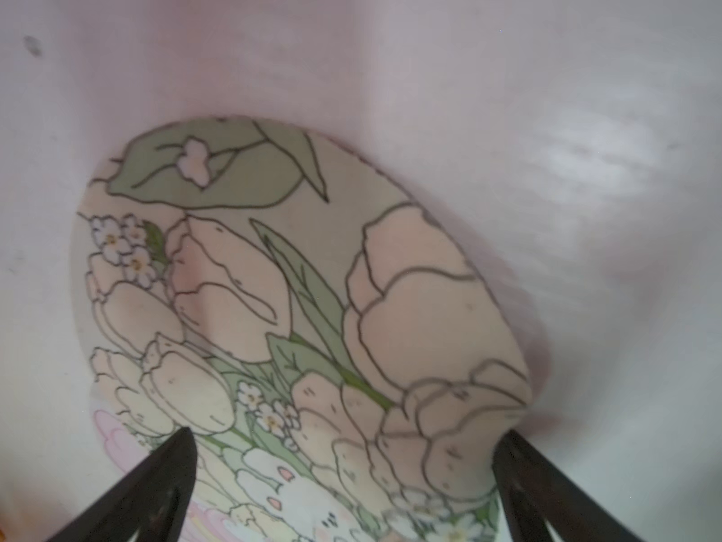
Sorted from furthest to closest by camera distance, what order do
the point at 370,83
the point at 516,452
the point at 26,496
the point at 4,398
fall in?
1. the point at 26,496
2. the point at 4,398
3. the point at 516,452
4. the point at 370,83

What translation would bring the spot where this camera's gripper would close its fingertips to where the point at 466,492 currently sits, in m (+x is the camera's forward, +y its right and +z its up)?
(0.006, 0.038, -0.018)

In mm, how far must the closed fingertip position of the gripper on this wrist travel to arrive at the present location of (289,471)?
51

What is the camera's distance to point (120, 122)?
85 millimetres

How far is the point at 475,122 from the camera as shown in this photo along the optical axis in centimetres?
6.4

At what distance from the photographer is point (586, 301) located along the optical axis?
73 millimetres

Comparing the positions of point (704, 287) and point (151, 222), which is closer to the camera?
point (704, 287)

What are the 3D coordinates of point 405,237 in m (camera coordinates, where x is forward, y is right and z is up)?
(0.075, 0.011, 0.008)

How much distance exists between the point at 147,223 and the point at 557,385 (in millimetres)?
130

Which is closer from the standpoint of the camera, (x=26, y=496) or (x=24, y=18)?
(x=24, y=18)

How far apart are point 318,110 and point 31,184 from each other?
4.49 inches

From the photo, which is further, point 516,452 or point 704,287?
point 516,452

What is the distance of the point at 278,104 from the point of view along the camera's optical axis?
0.236ft

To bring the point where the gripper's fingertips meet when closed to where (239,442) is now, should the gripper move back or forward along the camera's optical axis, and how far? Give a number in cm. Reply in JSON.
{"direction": "forward", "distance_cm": 3.4}

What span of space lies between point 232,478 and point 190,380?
0.190 ft

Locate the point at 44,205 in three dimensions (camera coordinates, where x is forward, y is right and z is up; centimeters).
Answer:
(10.7, -11.6, 2.3)

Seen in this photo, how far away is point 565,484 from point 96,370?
0.188 meters

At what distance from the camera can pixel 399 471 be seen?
0.106 metres

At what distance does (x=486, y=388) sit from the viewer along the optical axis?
8.5 centimetres

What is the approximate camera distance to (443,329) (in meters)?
0.081

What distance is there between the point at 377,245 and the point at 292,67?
0.141 feet

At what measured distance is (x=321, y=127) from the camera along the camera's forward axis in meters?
0.072

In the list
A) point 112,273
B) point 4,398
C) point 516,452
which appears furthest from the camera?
point 4,398

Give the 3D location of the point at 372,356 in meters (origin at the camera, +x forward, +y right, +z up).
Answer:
(0.090, 0.003, -0.023)

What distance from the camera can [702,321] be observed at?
0.226ft

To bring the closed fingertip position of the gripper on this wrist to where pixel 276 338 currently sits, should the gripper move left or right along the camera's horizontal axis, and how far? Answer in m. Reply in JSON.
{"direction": "left", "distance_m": 0.025}

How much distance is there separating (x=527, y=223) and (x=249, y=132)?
2.72 inches
